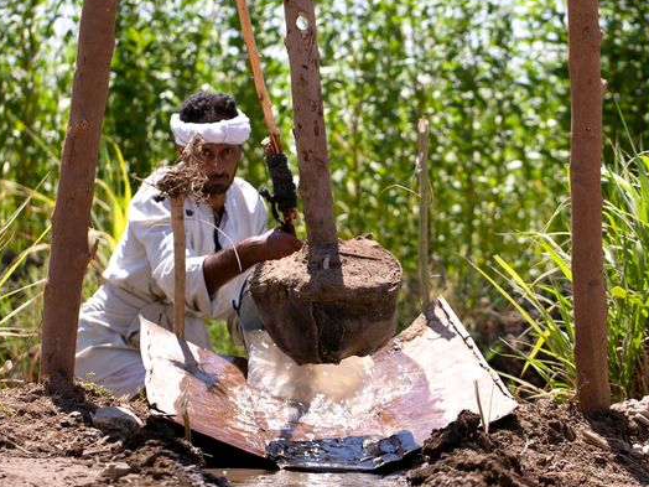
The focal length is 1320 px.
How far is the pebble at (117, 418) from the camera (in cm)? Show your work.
Endpoints: (91, 414), (144, 424)
Actual size ≈ 16.9 cm
Size in the image = √((144 - 91)² + (424 - 414)²) = 54 px
Distance from the camera = focal length · actual size / size in the image = 1320 · 16.9 / 54 = 413.1 cm
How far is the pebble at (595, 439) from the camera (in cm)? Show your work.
Endpoints: (580, 431), (611, 448)
Actual size ≈ 11.4 cm
Size in the image = √((611 - 580)² + (448 - 431)²) = 35 px
Distance from the camera = focal length · actual size / size in the image = 1320 · 11.4 / 35 = 429.9 cm
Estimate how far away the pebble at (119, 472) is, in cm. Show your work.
Endpoints: (103, 475), (130, 464)
Actual size ≈ 8.1 cm
Size in the image = √((130 - 103)² + (475 - 464)²) = 29 px
Distance from the camera = focal length · actual size / size in the image = 1320 · 8.1 / 29 = 368.7 cm
